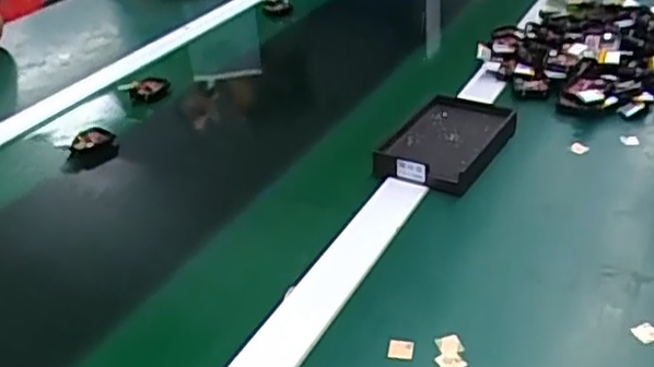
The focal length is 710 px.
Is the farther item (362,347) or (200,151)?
(200,151)

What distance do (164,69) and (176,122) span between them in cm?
14.6

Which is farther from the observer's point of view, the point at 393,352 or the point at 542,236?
the point at 542,236

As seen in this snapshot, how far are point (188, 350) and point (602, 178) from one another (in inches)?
15.31

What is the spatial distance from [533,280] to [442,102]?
0.873 feet

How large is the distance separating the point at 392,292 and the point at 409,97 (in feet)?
2.839

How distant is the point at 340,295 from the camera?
66.2 cm

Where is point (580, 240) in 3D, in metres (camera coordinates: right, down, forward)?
(0.198, 0.045, 0.550)

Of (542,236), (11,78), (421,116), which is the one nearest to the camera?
(542,236)

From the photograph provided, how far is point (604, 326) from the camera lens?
0.476 metres

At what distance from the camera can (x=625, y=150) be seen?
0.664 m

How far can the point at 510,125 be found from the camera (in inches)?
26.69

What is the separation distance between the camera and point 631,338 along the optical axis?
46.8 cm

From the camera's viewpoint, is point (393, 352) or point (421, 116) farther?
point (421, 116)

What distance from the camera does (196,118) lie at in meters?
1.554

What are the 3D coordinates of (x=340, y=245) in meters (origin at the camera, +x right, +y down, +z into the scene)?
(0.013, 0.058, 0.660)

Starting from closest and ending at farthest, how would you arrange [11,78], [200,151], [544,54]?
[544,54] < [11,78] < [200,151]

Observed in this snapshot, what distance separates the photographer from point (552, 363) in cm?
45.4

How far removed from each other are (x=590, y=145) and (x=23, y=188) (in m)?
0.569

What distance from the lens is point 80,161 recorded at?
2.393ft

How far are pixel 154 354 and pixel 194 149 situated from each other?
3.729 ft

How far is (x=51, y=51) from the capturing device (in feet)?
3.251

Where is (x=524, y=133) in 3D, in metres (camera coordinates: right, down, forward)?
(0.191, -0.048, 0.681)
